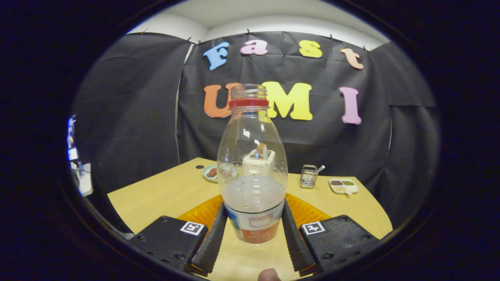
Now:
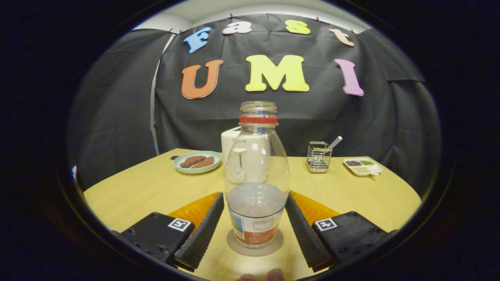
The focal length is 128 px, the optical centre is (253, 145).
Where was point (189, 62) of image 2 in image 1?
[210, 80]
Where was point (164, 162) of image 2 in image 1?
[190, 170]
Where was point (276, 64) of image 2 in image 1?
[287, 93]
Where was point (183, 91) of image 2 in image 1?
[205, 109]
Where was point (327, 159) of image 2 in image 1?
[315, 178]
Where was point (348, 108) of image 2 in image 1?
[344, 134]
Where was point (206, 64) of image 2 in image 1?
[226, 85]
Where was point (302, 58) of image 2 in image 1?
[310, 87]
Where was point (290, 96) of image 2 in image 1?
[296, 123]
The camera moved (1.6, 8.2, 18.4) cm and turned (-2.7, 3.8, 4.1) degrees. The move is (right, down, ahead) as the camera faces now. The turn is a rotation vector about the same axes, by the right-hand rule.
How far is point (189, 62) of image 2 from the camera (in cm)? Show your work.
Same point in image 1: (210, 80)
Lens distortion: too large to triangulate
Depth by eye ≈ 68.8 cm
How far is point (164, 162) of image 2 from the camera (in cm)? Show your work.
Same point in image 1: (190, 170)
Lens distortion: too large to triangulate
Depth by eye ≈ 52.1 cm
